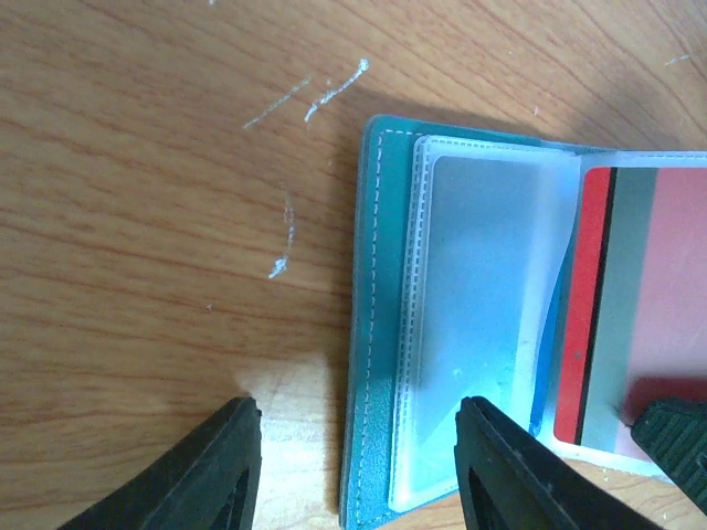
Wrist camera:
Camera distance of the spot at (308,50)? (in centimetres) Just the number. 9.0
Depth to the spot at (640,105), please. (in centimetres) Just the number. 14.8
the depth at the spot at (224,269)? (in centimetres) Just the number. 8.9
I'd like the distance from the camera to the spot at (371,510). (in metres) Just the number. 0.110
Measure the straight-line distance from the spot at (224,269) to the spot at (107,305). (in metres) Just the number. 0.022
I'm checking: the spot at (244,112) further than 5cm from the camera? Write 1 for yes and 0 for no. 1
